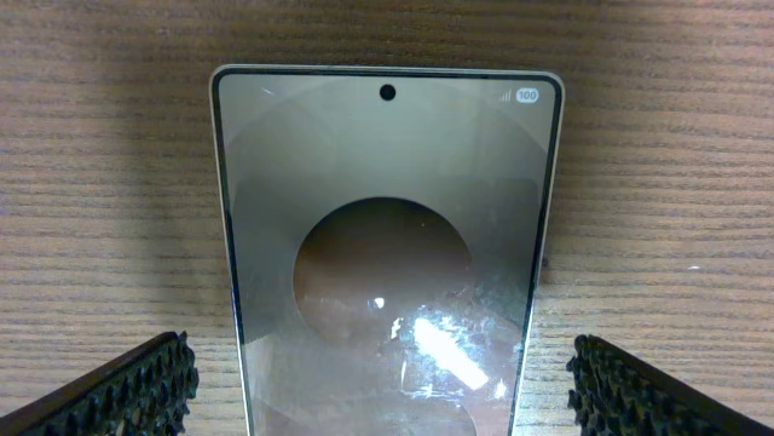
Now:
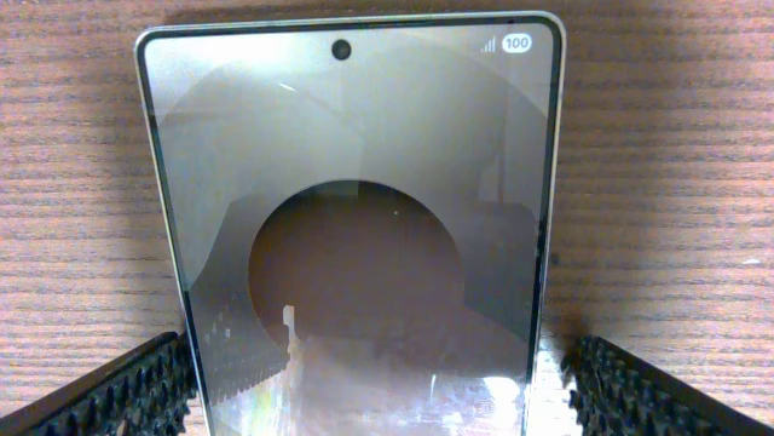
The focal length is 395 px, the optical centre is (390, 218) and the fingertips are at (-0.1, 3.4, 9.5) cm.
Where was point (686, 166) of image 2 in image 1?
[647, 192]
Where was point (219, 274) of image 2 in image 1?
[267, 272]
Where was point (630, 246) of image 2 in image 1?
[603, 254]
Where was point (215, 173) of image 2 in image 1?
[270, 187]
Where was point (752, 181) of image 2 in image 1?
[697, 205]
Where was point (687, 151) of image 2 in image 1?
[648, 180]
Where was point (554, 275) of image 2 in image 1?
[544, 275]
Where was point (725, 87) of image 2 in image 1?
[679, 132]
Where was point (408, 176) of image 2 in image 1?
[434, 196]
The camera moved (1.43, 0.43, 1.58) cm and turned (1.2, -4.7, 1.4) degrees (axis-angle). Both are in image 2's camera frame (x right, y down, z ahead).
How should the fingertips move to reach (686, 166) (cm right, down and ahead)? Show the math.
Match in image 1: (647, 192)
Lens distortion: small
Without the rotation = (647, 192) rotated by (-1.2, 4.7, -1.4) degrees = (695, 192)
Parallax in y = 192 - 166 = 26 px
Pixels from centre = 192 - 218 = -26 px
Depth = (focal length × move down - pixels from centre × move ahead) / parallax = (395 × 0.43 - (-26) × 1.58) / 26 = (169.85 - (-41.08)) / 26 = 210.93 / 26 = 8.1 cm
Right of the camera = (x - centre x) × depth / focal length = (686 - 390) × 8.1 / 395 = 6.1 cm
Down from the camera = (y - centre y) × depth / focal length = (166 - 218) × 8.1 / 395 = -1.1 cm
Offset = (right, down, depth) - fingertips = (6.1, -1.1, 8.1) - (-0.1, 3.4, 9.5) = (6.2, -4.5, -1.4) cm
Is that point where the fingertips would close? no
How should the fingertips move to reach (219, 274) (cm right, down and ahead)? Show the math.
Match in image 1: (267, 272)
Lens distortion: small
Without the rotation = (267, 272) rotated by (-1.2, 4.7, -1.4) degrees = (303, 282)
Parallax in x = 303 - 219 = 84 px
Pixels from centre = 303 - 390 = -87 px
Depth = (focal length × move right - pixels from centre × move ahead) / parallax = (395 × 1.43 - (-87) × 1.58) / 84 = (564.85 - (-137.46)) / 84 = 702.31 / 84 = 8.4 cm
Right of the camera = (x - centre x) × depth / focal length = (219 - 390) × 8.4 / 395 = -3.6 cm
Down from the camera = (y - centre y) × depth / focal length = (274 - 218) × 8.4 / 395 = 1.2 cm
Offset = (right, down, depth) - fingertips = (-3.6, 1.2, 8.4) - (-0.1, 3.4, 9.5) = (-3.5, -2.2, -1.1) cm
Is that point where the fingertips would close? no
